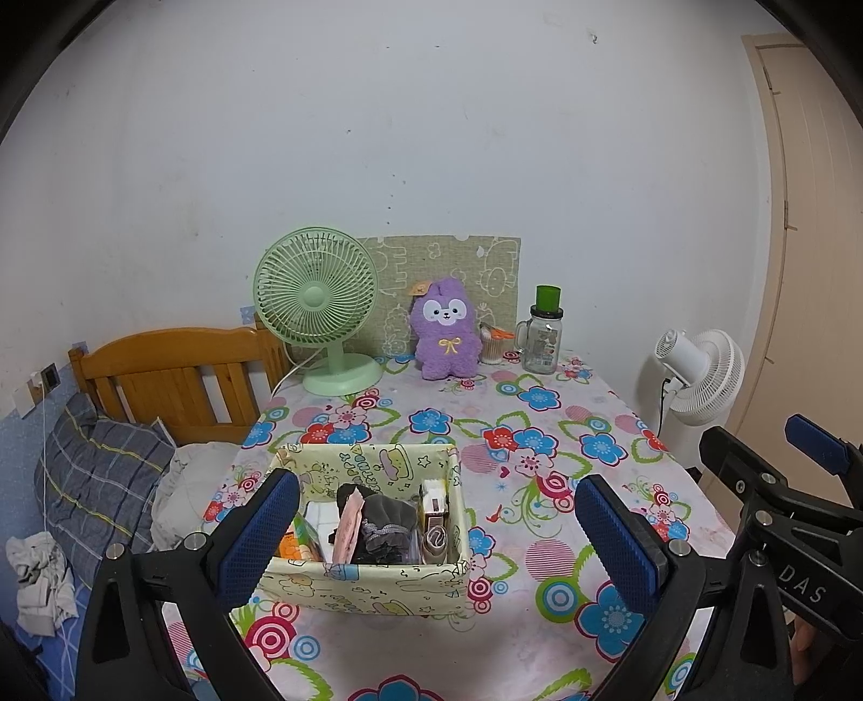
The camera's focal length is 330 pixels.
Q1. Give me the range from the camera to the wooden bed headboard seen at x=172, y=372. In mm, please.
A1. 731 millimeters

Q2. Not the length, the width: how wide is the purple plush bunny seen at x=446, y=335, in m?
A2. 0.137 meters

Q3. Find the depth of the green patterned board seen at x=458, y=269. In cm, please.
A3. 73.9 centimeters

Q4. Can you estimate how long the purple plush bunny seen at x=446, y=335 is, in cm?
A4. 22.2 centimeters

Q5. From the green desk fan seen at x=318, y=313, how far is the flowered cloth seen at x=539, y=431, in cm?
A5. 41.6 centimeters

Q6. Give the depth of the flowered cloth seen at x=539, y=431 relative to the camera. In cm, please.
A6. 52.4 centimeters

